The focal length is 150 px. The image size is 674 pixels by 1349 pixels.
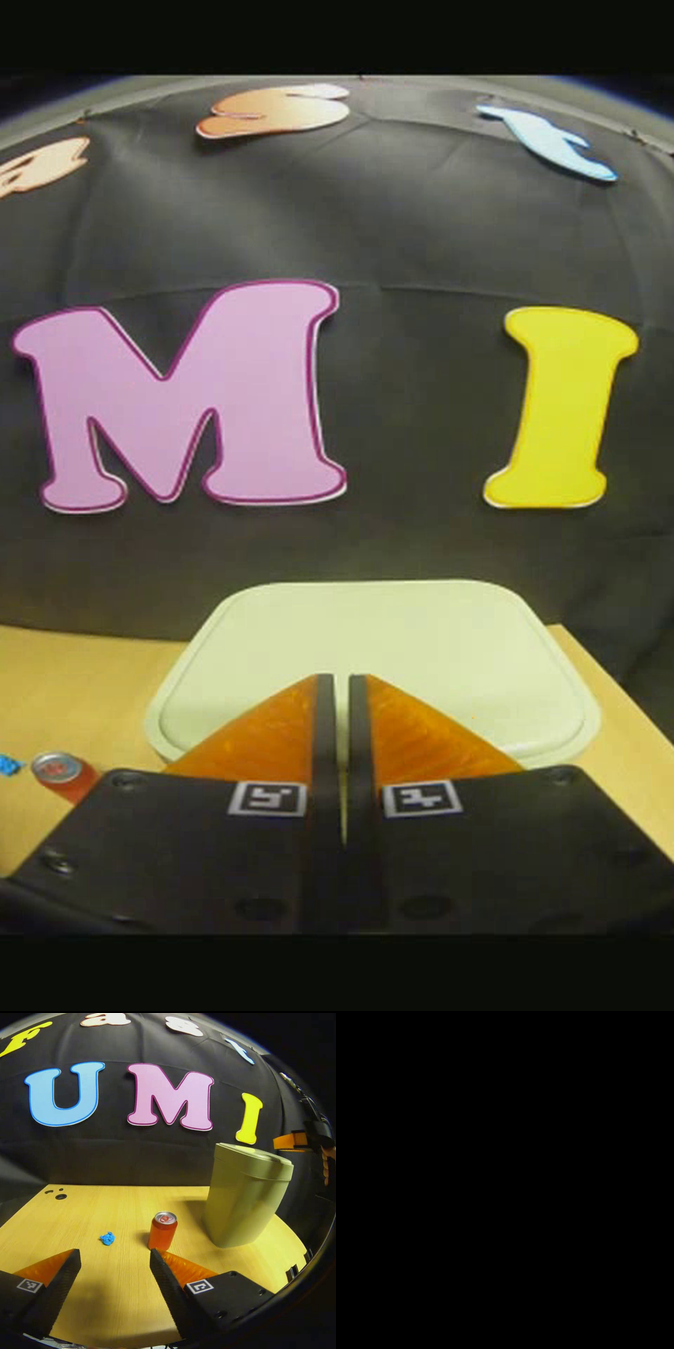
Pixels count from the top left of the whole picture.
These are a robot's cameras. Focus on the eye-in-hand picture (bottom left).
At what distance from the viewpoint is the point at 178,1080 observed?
47.6 cm

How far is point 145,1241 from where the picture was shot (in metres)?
0.387

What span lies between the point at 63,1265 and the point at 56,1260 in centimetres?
1.2

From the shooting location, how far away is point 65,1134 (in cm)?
46.6

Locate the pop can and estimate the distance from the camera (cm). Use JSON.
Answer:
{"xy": [162, 1231], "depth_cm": 33.2}

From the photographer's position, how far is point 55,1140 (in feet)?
1.515

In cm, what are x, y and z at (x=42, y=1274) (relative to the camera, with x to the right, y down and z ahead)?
(-8.3, 8.2, 6.0)

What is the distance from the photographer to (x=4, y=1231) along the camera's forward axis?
225mm

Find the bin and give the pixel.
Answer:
[245, 1199]

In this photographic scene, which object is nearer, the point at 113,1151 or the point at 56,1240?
the point at 56,1240

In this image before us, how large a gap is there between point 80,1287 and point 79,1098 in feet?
2.198

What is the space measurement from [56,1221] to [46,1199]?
18.3cm

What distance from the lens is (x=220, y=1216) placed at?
0.407 m

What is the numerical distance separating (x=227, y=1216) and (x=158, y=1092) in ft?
1.730

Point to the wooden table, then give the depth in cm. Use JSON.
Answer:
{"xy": [98, 1209], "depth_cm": 48.9}

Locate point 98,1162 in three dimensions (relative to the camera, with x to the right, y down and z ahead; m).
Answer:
(-0.292, -0.095, 0.580)

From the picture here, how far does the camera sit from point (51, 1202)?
0.457 m

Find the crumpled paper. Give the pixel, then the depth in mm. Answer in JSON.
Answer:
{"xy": [107, 1239], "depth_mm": 350}

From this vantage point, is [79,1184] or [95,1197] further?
[79,1184]

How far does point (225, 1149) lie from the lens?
37.9 cm

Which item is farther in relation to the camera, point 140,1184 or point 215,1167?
point 140,1184
